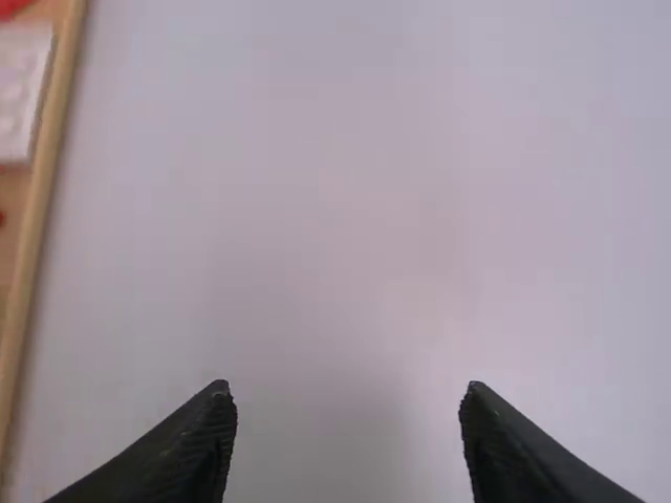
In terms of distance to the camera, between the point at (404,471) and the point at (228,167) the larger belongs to the point at (228,167).
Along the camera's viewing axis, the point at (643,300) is 16 cm out.
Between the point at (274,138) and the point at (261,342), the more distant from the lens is the point at (274,138).
